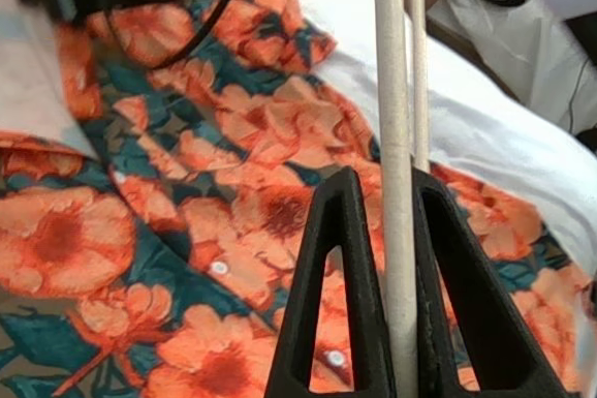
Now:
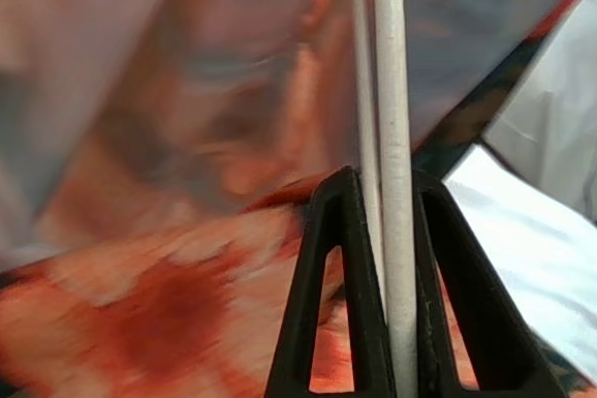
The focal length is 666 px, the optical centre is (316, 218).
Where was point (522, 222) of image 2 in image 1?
[513, 138]
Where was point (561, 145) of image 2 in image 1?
[550, 65]
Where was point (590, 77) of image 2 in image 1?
hidden
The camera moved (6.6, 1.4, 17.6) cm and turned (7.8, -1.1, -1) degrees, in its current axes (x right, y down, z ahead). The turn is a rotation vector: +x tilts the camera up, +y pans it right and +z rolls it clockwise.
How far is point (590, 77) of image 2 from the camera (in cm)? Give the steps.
In image 1: hidden, so can't triangulate
Depth by eye ≈ 118.3 cm
